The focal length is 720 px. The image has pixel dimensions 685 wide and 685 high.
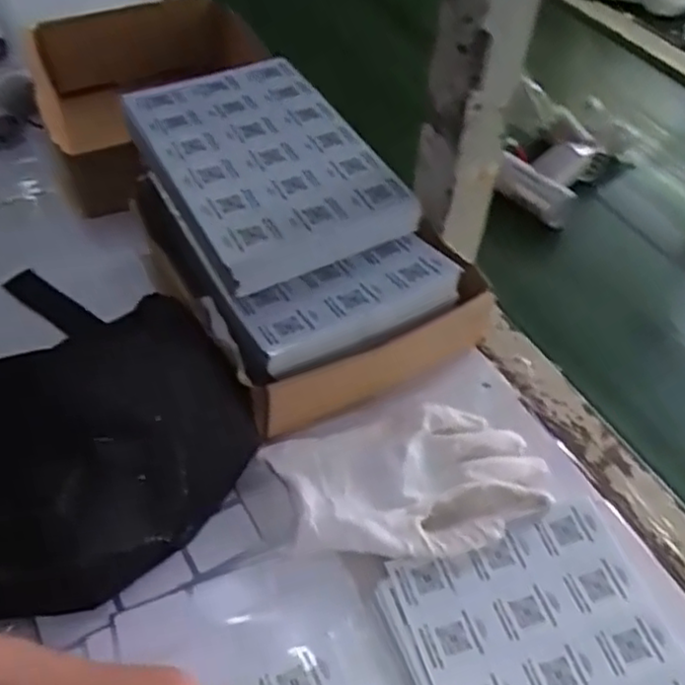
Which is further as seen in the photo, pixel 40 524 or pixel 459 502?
pixel 459 502

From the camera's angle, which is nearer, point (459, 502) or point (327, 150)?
point (459, 502)

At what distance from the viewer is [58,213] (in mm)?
600

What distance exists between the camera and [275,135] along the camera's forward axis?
486 mm

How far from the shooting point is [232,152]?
485mm

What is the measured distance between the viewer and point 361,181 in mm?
472

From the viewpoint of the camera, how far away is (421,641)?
381 millimetres

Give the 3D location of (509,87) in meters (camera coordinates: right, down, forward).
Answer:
(0.101, -0.155, 0.436)

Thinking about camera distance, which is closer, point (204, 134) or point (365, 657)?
point (365, 657)

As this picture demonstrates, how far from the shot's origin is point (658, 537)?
0.44 m

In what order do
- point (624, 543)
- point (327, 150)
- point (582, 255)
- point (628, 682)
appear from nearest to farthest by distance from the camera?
point (628, 682) → point (624, 543) → point (327, 150) → point (582, 255)

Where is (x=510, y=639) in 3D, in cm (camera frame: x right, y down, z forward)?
(8.9, 15.7, 38.1)

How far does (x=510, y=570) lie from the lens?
1.326 ft

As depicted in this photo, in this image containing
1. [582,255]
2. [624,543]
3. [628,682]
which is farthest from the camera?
[582,255]

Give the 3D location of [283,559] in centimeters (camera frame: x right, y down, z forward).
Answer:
(-3.4, 12.4, 41.2)

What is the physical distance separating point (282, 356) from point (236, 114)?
0.20 metres

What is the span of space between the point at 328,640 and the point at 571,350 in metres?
0.69

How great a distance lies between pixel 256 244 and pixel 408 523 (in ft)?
0.62

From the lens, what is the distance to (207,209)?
45.0cm

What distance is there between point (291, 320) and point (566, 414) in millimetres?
206

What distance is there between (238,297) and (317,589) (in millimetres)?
177

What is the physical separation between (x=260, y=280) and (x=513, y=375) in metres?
0.20

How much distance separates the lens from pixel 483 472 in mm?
449
